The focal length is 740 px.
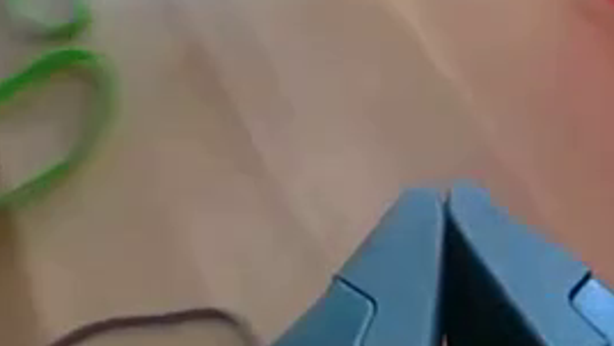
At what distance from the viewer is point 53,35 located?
261 millimetres

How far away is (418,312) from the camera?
2.67 inches

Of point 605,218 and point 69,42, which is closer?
point 605,218

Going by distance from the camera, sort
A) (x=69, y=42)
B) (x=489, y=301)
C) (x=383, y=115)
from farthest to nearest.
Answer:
(x=69, y=42) → (x=383, y=115) → (x=489, y=301)

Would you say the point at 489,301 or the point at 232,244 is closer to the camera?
the point at 489,301

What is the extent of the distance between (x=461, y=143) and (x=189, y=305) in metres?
0.090

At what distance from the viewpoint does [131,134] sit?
9.32 inches

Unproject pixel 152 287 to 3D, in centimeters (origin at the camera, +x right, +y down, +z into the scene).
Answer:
(-4.1, 3.1, 21.2)

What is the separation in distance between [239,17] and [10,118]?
0.262ft

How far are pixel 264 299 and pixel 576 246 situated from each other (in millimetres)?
86

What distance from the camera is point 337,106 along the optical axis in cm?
23.2

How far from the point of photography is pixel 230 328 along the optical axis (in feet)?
0.670

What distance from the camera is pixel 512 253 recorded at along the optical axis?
7.9cm

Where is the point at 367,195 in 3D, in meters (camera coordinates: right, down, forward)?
(0.018, 0.006, 0.217)

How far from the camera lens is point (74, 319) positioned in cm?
21.1

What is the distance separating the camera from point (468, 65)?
0.233m

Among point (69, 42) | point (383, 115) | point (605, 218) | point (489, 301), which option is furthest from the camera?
point (69, 42)

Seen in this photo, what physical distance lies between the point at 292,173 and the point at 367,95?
35 mm

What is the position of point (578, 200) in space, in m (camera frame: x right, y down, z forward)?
(0.077, 0.008, 0.207)

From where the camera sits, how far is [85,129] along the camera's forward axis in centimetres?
23.9

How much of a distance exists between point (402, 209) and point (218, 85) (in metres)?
0.157
